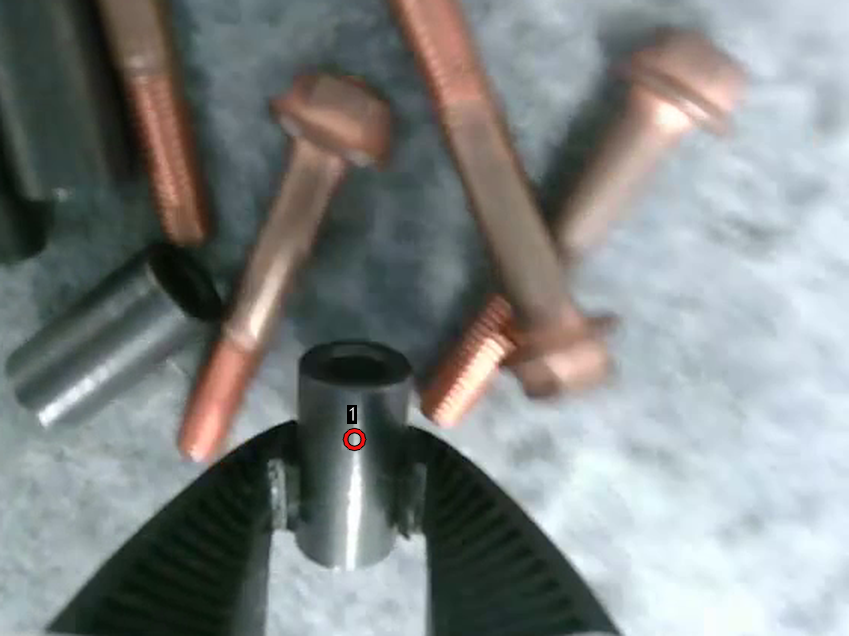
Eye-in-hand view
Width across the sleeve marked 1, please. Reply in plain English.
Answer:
The estimated width of the sleeve marked 1 is 0.8 inches.
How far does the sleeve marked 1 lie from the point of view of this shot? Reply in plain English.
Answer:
In camera coordinates, the sleeve marked 1 has a depth of 4.2 inches.
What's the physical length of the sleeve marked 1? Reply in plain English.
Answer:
In real life, the sleeve marked 1 is about 1.5 inches long.
